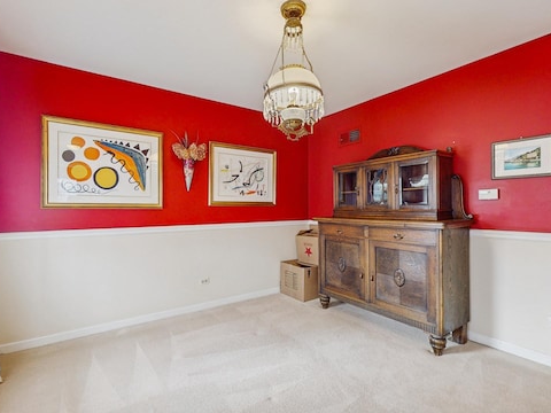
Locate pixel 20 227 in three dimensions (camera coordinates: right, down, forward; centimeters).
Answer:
(-217, 18, 231)

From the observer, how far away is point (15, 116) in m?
2.29

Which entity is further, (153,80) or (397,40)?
(153,80)

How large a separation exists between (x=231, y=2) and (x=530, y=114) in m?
2.41

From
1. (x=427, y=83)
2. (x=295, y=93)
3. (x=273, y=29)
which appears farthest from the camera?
(x=427, y=83)

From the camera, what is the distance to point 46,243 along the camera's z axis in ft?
7.88

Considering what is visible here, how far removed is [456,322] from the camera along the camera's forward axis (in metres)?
2.48

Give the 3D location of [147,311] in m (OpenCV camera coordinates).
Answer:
(-1.34, 1.09, 2.91)

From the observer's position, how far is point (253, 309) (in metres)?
3.28

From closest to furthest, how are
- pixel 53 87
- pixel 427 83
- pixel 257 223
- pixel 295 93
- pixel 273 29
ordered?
pixel 295 93
pixel 273 29
pixel 53 87
pixel 427 83
pixel 257 223

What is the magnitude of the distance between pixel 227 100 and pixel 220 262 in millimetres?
1959

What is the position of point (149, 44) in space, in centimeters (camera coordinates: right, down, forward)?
(-100, -129, 222)

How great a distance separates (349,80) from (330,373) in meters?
2.68

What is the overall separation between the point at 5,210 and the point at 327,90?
326 cm

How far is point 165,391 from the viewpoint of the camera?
1.82m

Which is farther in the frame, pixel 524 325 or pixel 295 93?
pixel 524 325

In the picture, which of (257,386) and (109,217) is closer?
(257,386)

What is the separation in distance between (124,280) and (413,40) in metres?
3.32

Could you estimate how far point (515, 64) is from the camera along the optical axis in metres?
2.45

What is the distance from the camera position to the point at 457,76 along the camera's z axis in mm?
2781

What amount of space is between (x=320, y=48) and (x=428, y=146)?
58.6 inches

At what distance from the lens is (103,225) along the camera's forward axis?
270 centimetres

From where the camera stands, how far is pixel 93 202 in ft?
8.60
